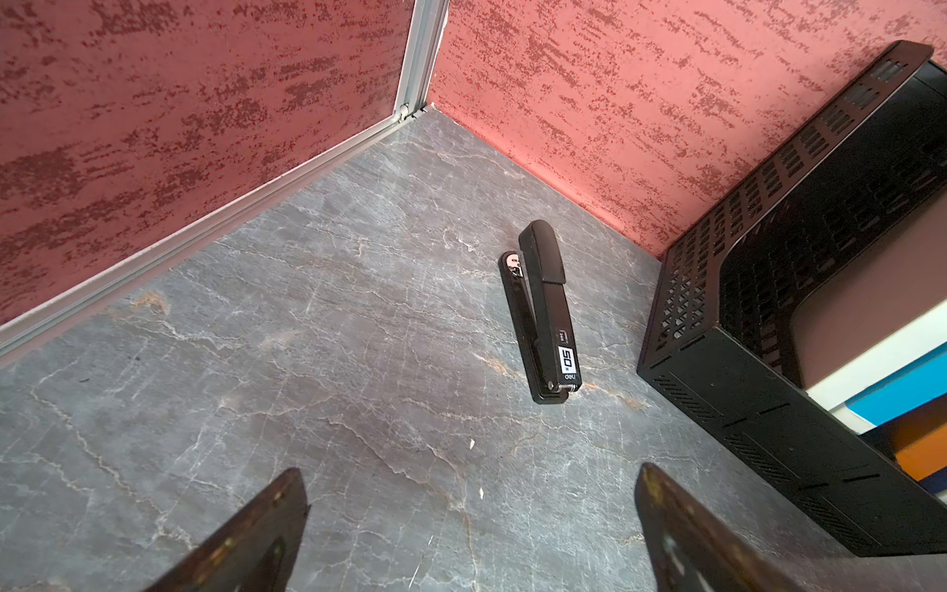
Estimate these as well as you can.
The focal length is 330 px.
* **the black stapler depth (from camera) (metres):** 0.289
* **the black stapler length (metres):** 0.145
